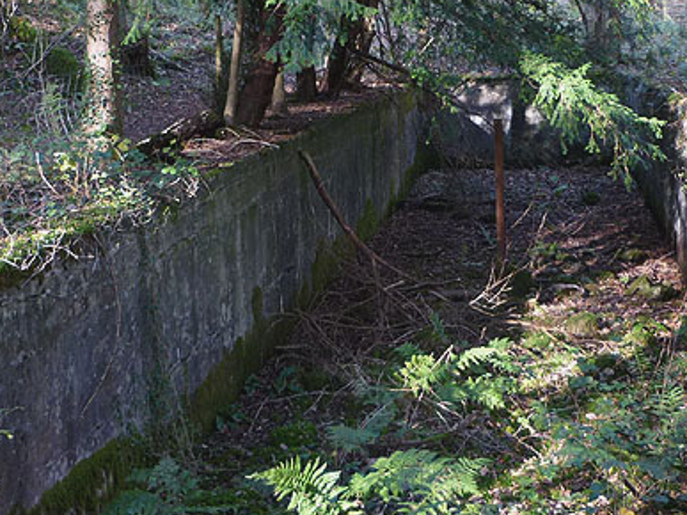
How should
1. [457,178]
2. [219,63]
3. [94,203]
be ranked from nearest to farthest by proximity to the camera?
1. [94,203]
2. [219,63]
3. [457,178]

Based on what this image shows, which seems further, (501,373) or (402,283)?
(402,283)

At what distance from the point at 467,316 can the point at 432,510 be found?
4.59 m

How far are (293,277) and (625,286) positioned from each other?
156 inches

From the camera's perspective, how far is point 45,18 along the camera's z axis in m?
15.1

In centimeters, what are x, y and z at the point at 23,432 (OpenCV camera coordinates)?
(-163, 89, 444)

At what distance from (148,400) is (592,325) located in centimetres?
465

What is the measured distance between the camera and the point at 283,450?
6.51 m

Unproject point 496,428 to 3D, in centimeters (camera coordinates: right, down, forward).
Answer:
(118, 132, 657)

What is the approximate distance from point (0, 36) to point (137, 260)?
26.9 feet

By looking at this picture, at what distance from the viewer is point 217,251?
278 inches

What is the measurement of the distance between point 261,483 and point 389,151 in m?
8.14

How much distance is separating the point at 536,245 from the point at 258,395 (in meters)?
4.75

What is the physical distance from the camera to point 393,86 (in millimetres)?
14092

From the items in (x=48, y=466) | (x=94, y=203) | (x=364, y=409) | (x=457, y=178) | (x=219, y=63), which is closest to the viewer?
(x=48, y=466)

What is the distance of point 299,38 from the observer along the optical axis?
23.2 feet

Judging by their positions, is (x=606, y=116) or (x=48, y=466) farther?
(x=606, y=116)

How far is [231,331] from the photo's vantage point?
7416 mm

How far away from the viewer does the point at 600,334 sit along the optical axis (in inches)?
332

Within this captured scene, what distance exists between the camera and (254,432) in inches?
275

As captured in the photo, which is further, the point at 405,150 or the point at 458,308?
the point at 405,150

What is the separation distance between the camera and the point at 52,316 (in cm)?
476

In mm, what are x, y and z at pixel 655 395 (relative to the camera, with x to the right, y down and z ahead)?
(2446, 1077, 6648)
